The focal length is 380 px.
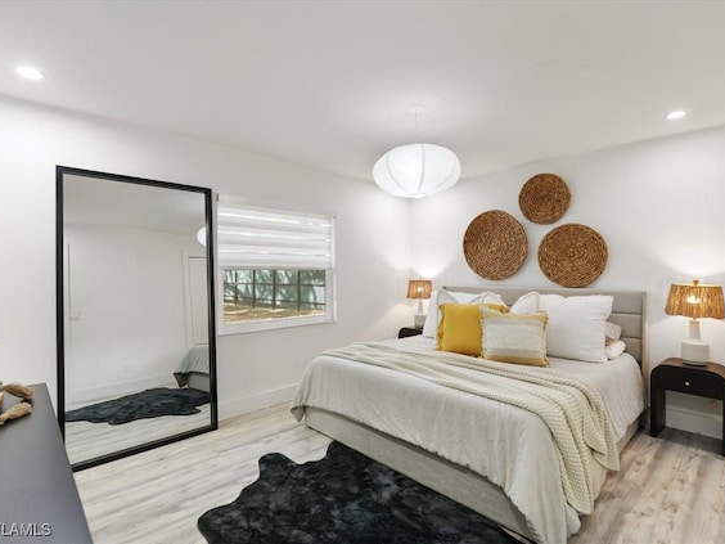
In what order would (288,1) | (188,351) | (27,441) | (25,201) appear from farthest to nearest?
(188,351) > (25,201) > (288,1) > (27,441)

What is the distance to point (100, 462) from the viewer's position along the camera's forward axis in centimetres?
270

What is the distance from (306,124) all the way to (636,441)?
3.53 m

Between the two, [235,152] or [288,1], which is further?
[235,152]

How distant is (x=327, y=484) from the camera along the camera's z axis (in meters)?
2.36

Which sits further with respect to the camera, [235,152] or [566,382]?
[235,152]

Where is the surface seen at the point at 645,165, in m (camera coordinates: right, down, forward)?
(2.45, -0.92, 3.20)

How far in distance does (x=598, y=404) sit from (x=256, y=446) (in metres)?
2.36

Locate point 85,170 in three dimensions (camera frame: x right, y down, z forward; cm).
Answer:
(-194, -71, 273)

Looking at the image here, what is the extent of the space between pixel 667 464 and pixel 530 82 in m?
2.68

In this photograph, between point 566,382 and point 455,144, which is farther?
point 455,144

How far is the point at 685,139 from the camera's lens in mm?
3005

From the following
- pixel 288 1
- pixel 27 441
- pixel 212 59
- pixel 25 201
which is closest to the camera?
pixel 27 441

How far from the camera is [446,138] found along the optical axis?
315 cm

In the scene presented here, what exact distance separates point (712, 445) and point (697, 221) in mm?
1715

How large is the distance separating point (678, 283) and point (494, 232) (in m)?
1.68

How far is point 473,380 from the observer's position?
2280mm

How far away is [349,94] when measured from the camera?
2.41m

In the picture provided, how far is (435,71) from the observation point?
2.12 metres

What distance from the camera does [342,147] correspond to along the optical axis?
340cm

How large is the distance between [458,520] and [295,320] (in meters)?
2.48

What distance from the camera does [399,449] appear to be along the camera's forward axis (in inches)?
95.5

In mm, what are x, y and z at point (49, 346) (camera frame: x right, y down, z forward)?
(-2070, 493, 2581)
